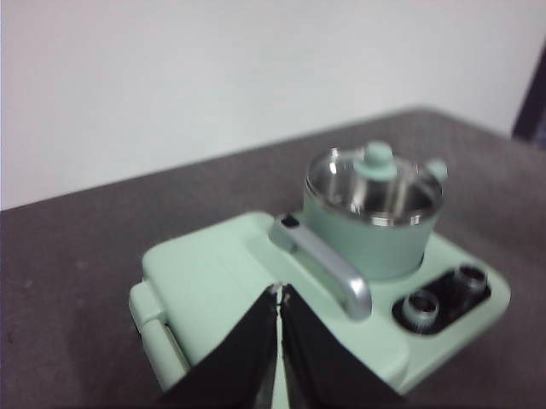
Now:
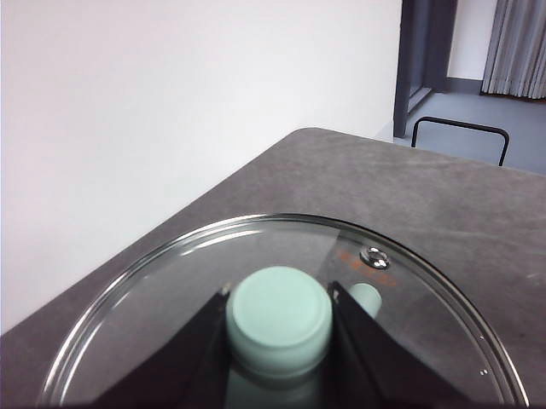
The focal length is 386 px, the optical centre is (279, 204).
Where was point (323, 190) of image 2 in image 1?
[424, 142]
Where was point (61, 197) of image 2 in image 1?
[251, 87]
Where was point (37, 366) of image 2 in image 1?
[214, 179]
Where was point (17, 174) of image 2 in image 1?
[236, 62]
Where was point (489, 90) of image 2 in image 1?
out of view
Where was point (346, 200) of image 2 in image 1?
[441, 152]
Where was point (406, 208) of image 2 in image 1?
[488, 167]
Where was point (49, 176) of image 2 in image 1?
[250, 71]
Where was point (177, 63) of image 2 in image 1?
[345, 20]
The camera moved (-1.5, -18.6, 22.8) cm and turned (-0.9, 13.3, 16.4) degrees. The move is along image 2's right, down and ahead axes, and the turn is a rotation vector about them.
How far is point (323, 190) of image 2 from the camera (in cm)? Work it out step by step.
In image 1: (424, 142)
Lens distortion: small
Without the rotation = (424, 142) rotated by (0.9, -13.3, -16.4) degrees = (307, 115)
Parallax in y = 115 - 190 = -75 px
Pixels from centre = 115 - 204 = -89 px
Depth = (focal length * move down - pixels from centre * move ahead) / parallax = (386 * (-18.6) - (-89) * 22.8) / (-75) = (-7179.6 - (-2029.2)) / (-75) = -5150.4 / (-75) = 68.7 cm
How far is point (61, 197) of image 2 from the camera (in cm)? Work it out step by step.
In image 1: (251, 87)
Lens distortion: small
Without the rotation = (251, 87) rotated by (0.9, -13.3, -16.4) degrees = (123, 100)
Parallax in y = 100 - 197 = -97 px
Pixels from centre = 100 - 204 = -104 px
Depth = (focal length * move down - pixels from centre * move ahead) / parallax = (386 * (-18.6) - (-104) * 22.8) / (-97) = (-7179.6 - (-2371.2)) / (-97) = -4808.4 / (-97) = 49.6 cm
